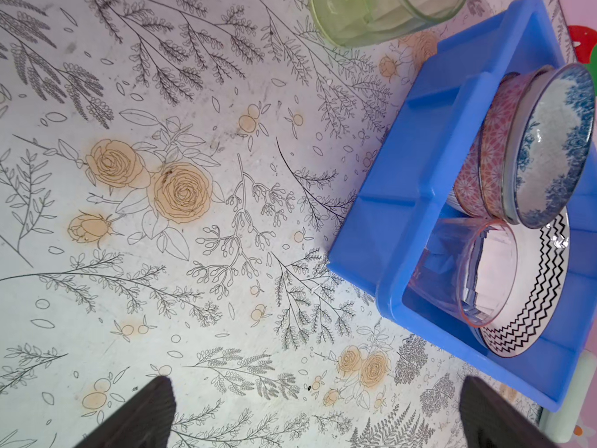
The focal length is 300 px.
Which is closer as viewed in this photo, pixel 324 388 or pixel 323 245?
pixel 323 245

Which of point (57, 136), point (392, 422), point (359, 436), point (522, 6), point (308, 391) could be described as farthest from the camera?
point (392, 422)

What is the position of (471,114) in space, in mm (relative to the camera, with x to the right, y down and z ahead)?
(115, -68, 190)

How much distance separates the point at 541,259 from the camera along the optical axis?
39.4 cm

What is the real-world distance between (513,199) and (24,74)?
309 mm

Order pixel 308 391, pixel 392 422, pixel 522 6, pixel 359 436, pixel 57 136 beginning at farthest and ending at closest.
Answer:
pixel 392 422 > pixel 359 436 > pixel 308 391 > pixel 522 6 > pixel 57 136

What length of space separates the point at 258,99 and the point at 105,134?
100 millimetres

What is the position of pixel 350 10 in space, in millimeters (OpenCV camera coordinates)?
(35, -130, 192)

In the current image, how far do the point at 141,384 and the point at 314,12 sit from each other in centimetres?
28.8

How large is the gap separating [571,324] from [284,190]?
41.7cm

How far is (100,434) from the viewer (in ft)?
0.241

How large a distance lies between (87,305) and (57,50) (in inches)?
5.47

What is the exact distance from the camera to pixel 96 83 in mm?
182

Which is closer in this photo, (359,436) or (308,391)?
(308,391)

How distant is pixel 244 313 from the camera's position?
0.245 m

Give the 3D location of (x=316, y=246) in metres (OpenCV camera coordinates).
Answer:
(0.017, 0.019, 0.267)

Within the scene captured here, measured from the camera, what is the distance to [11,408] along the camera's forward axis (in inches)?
7.37

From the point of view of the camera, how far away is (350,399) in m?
0.313

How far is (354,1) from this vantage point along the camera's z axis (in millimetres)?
185

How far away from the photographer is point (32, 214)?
0.178 metres

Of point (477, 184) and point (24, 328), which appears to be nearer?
point (24, 328)

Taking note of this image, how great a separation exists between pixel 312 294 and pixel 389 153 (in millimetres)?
138

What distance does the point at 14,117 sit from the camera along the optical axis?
169mm
